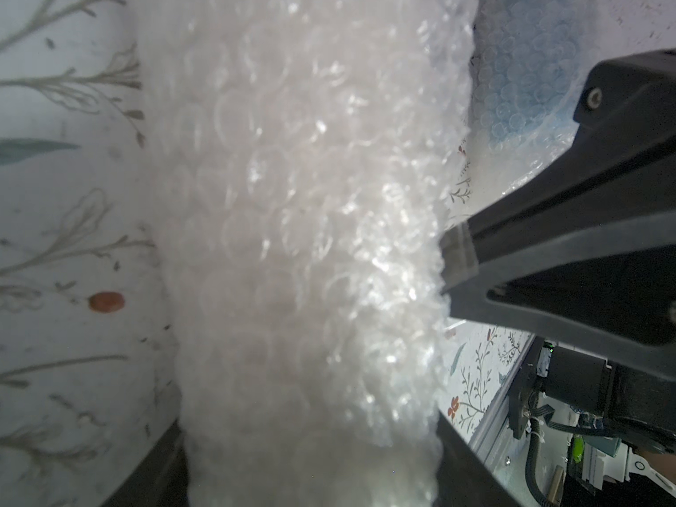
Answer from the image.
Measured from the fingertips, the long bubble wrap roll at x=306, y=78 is 8.8 cm away.
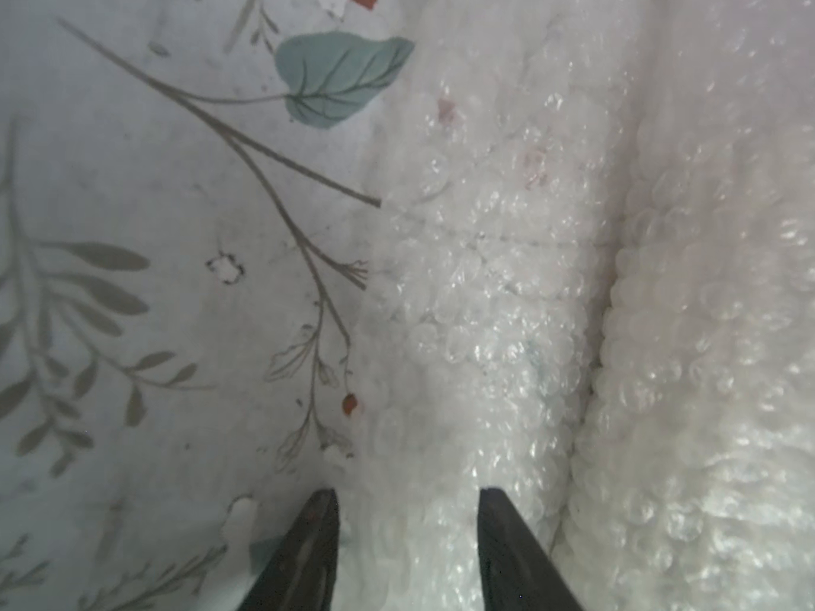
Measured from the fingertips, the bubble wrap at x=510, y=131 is 9.3 cm away.
